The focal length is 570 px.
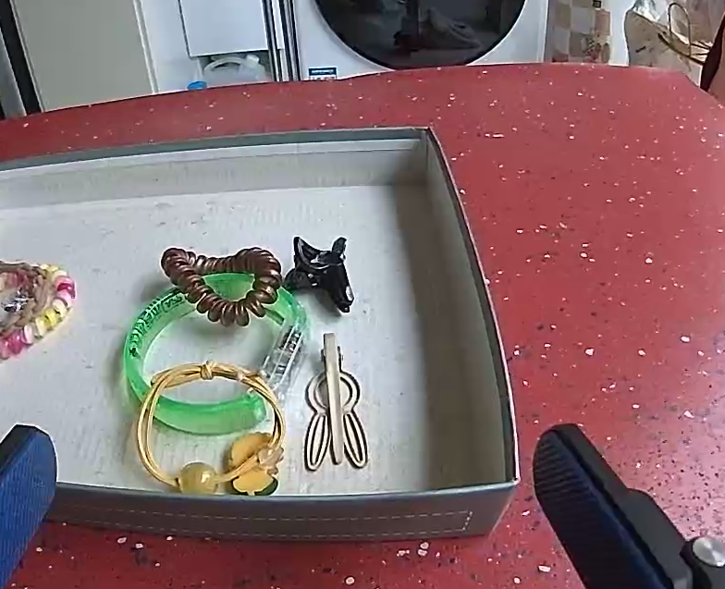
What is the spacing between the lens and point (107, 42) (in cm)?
90.8

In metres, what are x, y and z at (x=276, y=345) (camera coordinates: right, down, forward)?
(-0.032, 0.019, 0.211)

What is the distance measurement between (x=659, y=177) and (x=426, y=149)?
0.163m

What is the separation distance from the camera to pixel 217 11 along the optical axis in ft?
3.856

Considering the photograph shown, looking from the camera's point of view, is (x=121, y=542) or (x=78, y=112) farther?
(x=78, y=112)

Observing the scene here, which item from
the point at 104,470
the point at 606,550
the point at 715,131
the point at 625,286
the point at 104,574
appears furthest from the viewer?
the point at 715,131

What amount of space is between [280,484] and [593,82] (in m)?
0.419

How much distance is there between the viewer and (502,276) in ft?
0.870

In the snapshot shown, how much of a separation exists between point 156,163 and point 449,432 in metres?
0.220

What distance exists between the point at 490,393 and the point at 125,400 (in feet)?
0.454

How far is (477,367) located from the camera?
0.672ft

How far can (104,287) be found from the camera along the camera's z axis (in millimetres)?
258

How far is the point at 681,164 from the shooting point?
342 millimetres

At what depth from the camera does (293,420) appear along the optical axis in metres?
0.205

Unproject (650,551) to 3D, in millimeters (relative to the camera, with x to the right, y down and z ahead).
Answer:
(42, 36, 67)

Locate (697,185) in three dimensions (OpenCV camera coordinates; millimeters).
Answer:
(223, -68, 323)

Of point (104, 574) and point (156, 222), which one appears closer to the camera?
point (104, 574)

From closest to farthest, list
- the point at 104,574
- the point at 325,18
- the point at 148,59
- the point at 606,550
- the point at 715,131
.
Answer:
the point at 606,550 < the point at 104,574 < the point at 715,131 < the point at 148,59 < the point at 325,18

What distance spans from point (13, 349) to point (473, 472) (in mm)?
201

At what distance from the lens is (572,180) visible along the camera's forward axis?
12.87 inches

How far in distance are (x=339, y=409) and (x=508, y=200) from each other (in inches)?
6.68

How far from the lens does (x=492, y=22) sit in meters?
1.185
